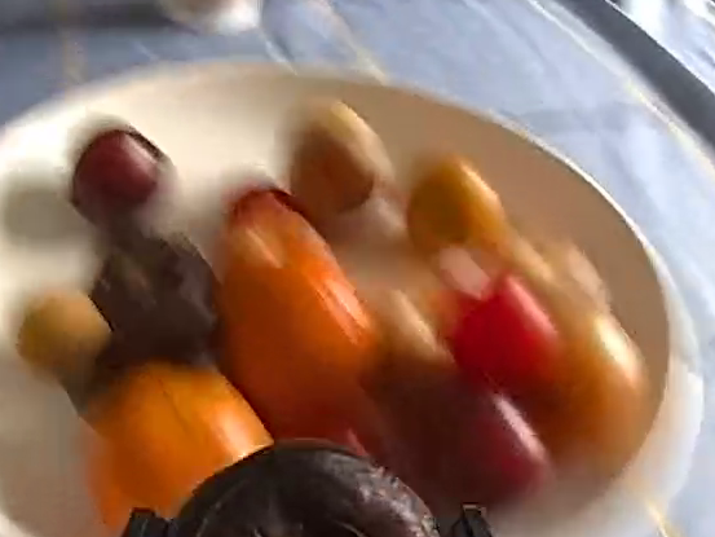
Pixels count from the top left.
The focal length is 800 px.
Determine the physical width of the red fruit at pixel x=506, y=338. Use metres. I'd say 0.028 metres.
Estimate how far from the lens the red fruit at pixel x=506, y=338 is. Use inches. Approximately 7.8 inches.
